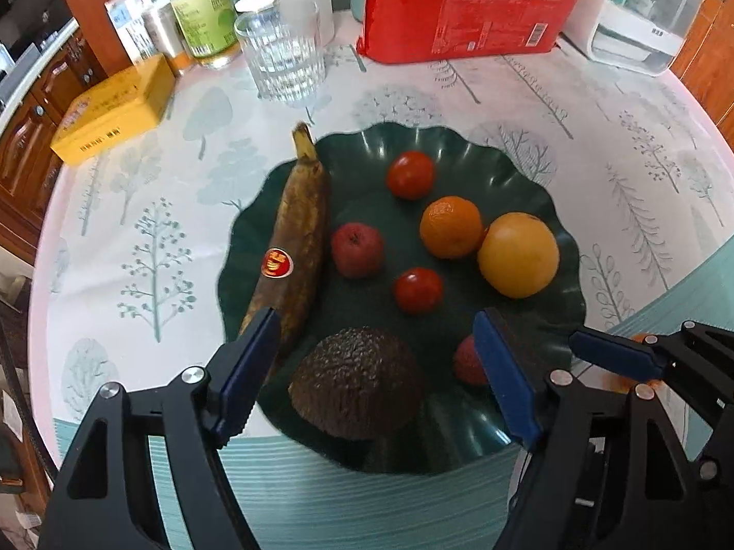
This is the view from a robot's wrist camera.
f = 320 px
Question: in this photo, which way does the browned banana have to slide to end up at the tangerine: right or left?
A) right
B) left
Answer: A)

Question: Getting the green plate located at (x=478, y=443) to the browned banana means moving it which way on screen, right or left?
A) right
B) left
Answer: B)

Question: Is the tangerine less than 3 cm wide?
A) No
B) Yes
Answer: A)

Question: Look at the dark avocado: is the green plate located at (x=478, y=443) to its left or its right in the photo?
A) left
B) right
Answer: B)

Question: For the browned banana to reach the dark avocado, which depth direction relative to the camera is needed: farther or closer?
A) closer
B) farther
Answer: A)

